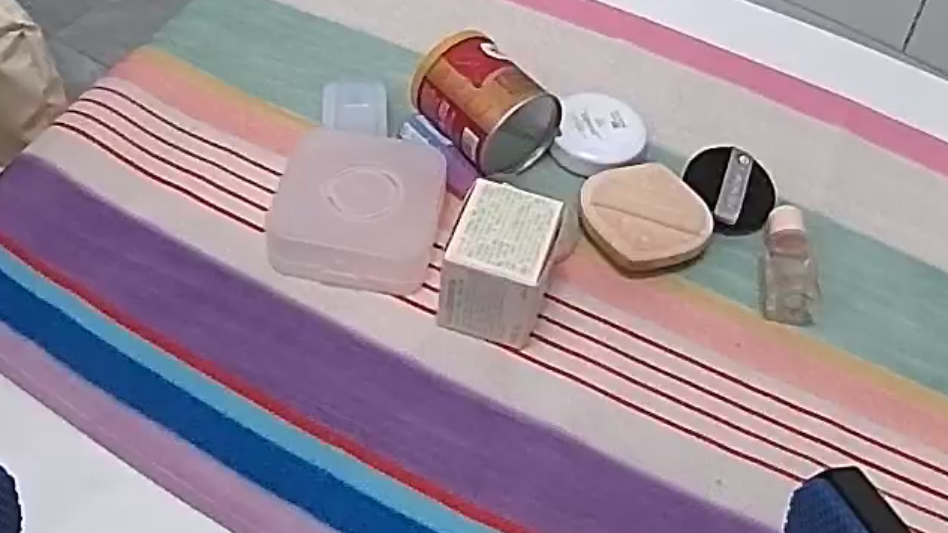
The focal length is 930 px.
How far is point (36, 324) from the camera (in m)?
0.42
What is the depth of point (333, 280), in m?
0.44
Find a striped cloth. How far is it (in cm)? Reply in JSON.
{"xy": [394, 458], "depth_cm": 38.5}
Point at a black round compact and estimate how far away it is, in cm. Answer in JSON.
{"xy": [731, 189], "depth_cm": 47.4}
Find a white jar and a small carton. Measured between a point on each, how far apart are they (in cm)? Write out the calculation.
White jar: at (599, 132), depth ≈ 49.9 cm
Small carton: at (502, 259), depth ≈ 39.4 cm
Offset in the image plane ≈ 9.1 cm
Depth offset = 49.9 - 39.4 = 10.5 cm
Distance = √(offset in the image plane² + depth offset²) = √(9.1² + 10.5²) = 13.9 cm
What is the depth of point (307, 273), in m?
0.44
